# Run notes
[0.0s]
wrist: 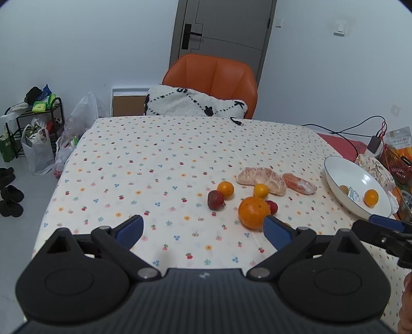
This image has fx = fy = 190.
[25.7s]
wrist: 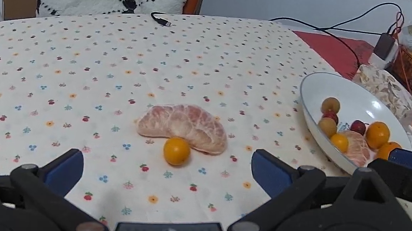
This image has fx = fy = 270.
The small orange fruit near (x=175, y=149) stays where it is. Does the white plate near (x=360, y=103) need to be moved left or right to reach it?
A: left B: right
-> A
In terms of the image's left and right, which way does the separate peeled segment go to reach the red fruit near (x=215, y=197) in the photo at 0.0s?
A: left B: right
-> A
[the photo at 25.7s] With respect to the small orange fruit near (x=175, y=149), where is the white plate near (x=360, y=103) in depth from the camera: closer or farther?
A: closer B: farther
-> B
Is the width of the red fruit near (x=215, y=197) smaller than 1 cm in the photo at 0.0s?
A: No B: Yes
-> A
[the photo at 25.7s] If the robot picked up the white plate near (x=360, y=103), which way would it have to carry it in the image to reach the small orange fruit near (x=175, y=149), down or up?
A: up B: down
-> B
